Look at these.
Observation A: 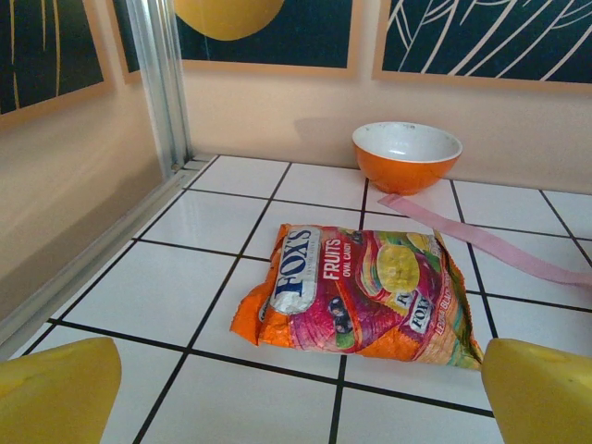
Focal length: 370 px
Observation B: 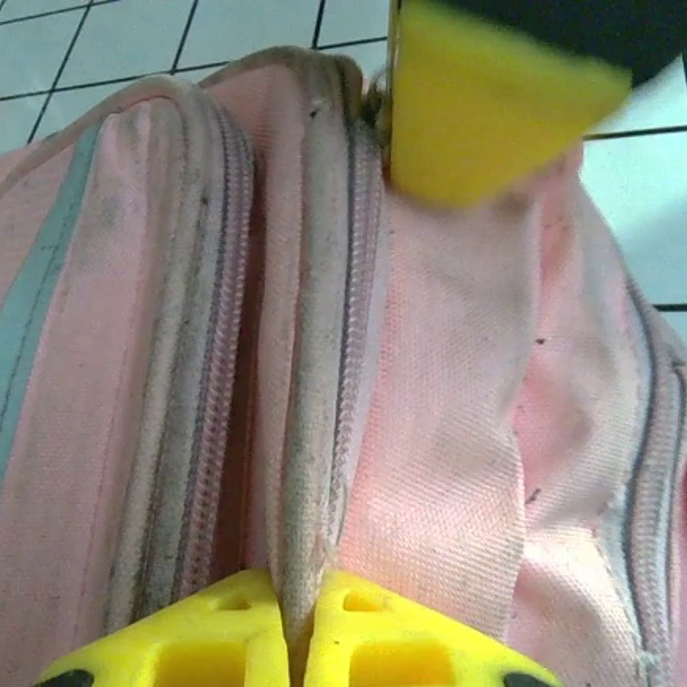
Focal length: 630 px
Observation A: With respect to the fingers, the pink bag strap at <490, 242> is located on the right.
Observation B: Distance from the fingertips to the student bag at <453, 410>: 1.7 inches.
